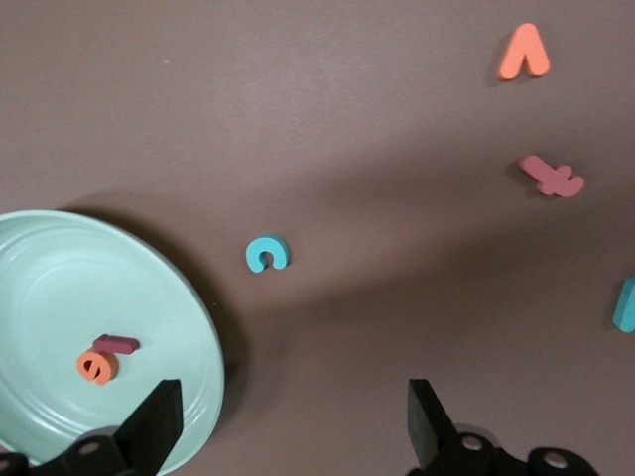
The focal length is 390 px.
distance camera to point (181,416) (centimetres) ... 15.0
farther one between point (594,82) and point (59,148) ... point (59,148)
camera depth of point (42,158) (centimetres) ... 23.5
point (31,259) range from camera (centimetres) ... 24.9
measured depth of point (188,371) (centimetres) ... 25.8
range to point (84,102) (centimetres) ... 22.3
